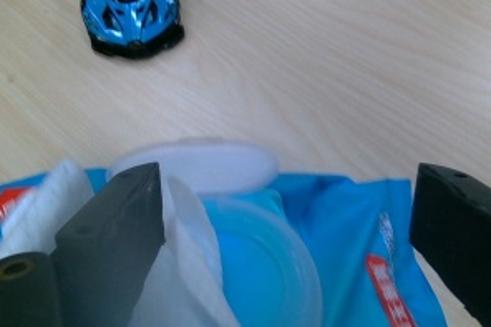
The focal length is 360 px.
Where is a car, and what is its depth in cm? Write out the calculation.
Location: (130, 2)
Edge pixels: (82, 10), (178, 10)
Span in pixels = 178 - 82 = 96 px
Physical span: about 6.5 cm
Distance from the camera = focal length * physical span / span in pixels = 360 * 6.5 / 96 = 24.4 cm
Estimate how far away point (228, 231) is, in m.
0.144
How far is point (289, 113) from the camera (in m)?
0.242
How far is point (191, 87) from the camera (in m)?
0.249
